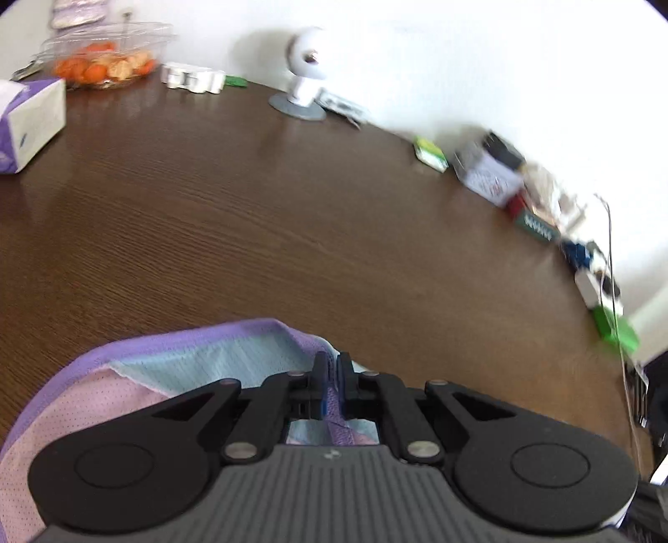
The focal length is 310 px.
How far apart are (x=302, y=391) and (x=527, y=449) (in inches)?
2.83

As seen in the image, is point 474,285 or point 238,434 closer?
point 238,434

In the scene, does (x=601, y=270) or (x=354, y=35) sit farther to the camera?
(x=601, y=270)

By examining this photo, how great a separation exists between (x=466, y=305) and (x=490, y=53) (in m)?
0.411

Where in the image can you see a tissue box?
(29,121)

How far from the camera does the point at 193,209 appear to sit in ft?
0.721

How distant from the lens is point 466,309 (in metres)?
0.265

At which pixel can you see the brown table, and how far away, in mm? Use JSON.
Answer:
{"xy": [292, 209], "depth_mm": 260}

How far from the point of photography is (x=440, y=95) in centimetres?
42.3

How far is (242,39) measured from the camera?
0.384 meters

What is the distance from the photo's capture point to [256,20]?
1.180 ft

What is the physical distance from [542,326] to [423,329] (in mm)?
185

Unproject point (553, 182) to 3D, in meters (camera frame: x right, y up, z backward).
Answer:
(0.357, 0.164, -0.400)

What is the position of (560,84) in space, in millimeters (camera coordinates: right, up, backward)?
(383, 336, -343)

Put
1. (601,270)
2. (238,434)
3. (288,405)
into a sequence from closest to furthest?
(238,434), (288,405), (601,270)

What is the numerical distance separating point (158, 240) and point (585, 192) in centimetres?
70.8

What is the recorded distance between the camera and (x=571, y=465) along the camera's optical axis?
41 mm

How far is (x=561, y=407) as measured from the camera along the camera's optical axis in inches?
9.23

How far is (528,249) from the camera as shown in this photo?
40.9 centimetres
